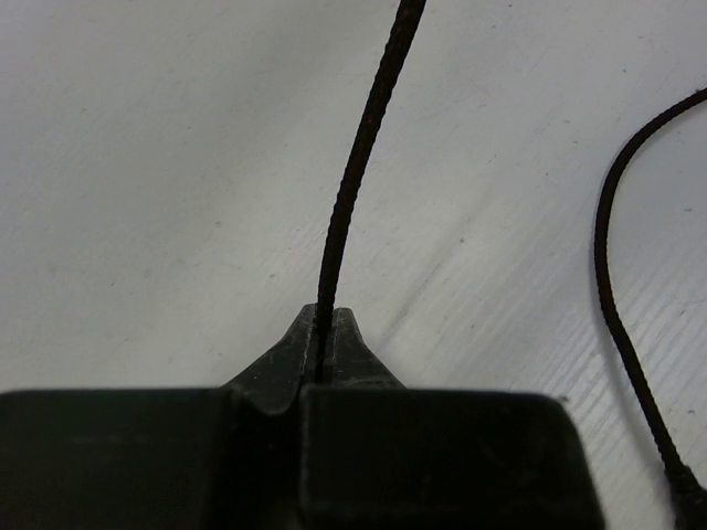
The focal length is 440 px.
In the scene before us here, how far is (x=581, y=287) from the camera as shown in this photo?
16.5 centimetres

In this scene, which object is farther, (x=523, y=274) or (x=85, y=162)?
(x=85, y=162)

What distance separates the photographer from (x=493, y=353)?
0.164 meters

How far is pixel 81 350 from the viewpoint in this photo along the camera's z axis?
19.7 centimetres

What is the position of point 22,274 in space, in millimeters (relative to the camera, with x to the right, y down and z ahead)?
(-162, 3, 215)

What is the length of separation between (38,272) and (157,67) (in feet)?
0.414

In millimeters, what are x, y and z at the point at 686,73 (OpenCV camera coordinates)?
(144, -83, 181)

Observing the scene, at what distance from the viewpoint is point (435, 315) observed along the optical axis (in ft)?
0.565

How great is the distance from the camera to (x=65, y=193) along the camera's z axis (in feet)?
0.740

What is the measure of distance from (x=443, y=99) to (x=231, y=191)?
10.8 centimetres

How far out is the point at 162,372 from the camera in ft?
0.612

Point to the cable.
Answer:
(358, 165)

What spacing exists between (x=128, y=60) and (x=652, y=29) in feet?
0.872

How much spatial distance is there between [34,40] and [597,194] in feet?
1.072

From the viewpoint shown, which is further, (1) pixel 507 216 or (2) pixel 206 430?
(1) pixel 507 216

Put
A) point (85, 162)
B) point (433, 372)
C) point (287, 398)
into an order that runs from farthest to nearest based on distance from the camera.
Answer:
point (85, 162) → point (433, 372) → point (287, 398)

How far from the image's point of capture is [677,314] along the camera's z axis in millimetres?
156

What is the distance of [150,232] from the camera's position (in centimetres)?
20.8
